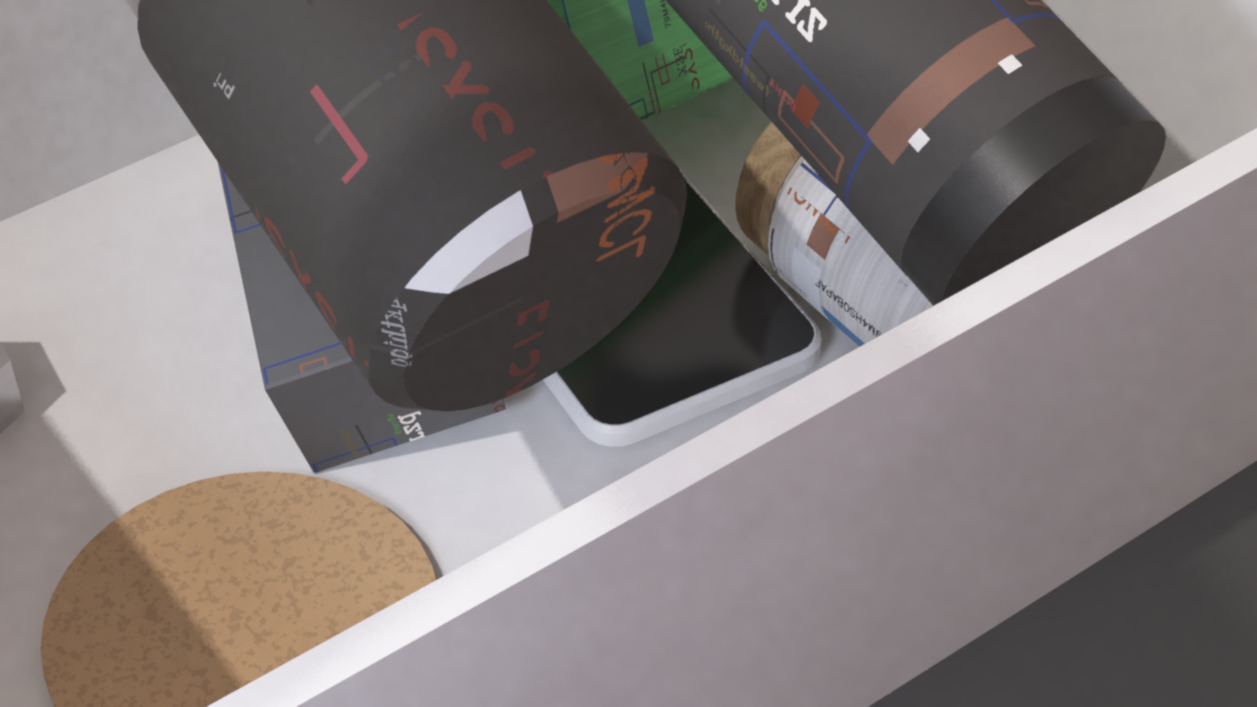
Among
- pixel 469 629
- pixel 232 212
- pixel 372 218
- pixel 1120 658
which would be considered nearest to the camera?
pixel 469 629

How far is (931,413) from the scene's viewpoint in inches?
20.10

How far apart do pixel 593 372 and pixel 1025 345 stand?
159mm

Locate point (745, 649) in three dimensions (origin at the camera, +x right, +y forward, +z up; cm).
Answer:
(2.6, 52.2, -6.6)

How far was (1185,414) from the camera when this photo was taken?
58.8cm

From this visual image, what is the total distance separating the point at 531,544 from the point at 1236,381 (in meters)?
0.22

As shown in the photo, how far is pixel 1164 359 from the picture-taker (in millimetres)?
564

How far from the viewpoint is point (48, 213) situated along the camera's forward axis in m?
0.70

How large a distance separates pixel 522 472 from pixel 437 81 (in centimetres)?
14.2

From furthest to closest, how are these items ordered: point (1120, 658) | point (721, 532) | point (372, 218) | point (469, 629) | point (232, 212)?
point (232, 212)
point (1120, 658)
point (372, 218)
point (721, 532)
point (469, 629)

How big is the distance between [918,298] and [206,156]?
9.47 inches

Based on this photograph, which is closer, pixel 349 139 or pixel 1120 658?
pixel 349 139

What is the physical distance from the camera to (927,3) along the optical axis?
1.796 ft

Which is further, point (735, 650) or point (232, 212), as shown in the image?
point (232, 212)

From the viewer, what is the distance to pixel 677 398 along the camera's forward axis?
0.64 meters

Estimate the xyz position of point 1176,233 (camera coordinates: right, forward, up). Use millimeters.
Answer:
(124, 530, 27)

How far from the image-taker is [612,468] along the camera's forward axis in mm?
629

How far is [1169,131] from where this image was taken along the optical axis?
0.68 m

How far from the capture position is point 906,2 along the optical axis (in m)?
0.55

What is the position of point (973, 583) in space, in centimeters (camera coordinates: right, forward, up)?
(8.4, 57.2, -5.6)

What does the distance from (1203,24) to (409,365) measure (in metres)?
0.26

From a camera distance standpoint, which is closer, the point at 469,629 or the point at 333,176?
the point at 469,629

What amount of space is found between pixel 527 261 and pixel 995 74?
0.12m
